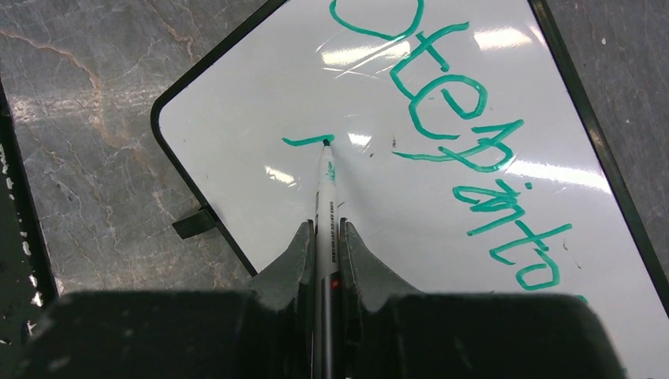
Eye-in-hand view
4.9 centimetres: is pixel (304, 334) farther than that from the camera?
Yep
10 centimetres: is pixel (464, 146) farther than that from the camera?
Yep
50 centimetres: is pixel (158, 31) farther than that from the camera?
Nope
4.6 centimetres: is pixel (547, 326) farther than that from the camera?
Nope
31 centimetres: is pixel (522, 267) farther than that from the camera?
Nope
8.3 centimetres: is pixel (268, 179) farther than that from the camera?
Yep
